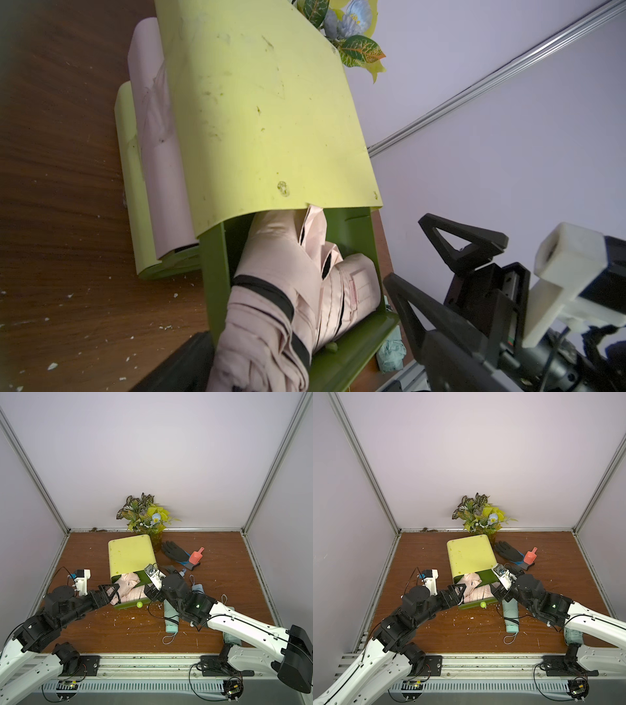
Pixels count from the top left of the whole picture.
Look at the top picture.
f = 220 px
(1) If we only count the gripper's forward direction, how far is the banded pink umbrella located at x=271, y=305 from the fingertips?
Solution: Roughly 0.015 m.
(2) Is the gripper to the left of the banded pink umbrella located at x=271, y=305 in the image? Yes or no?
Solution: no
